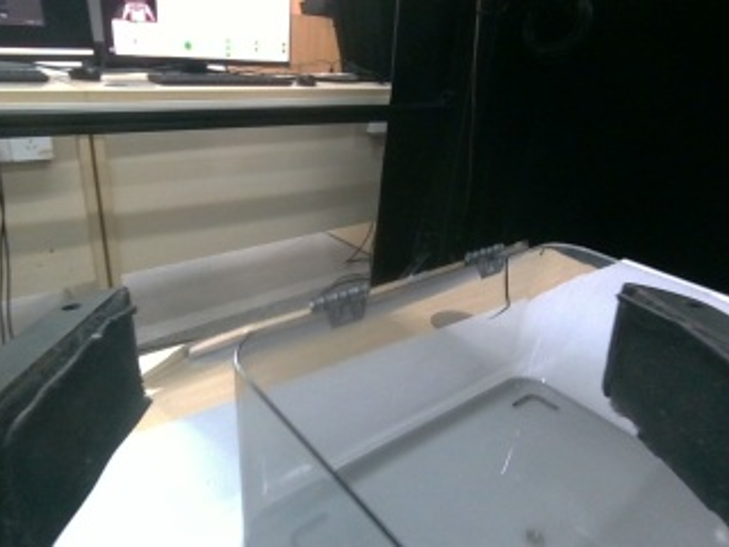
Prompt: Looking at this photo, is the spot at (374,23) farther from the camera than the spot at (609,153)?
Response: yes

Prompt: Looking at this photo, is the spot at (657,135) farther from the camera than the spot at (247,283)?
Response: no

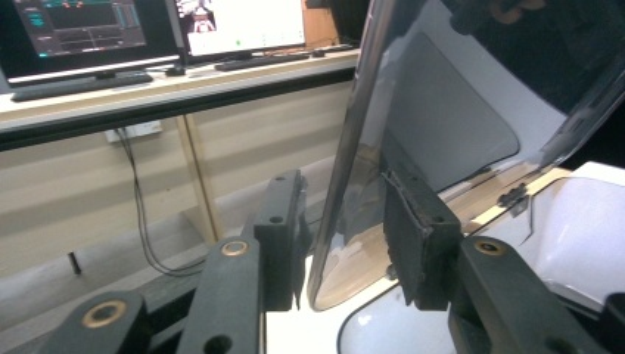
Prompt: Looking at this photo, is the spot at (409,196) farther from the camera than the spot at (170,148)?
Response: no

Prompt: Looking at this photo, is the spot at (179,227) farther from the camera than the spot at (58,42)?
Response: yes

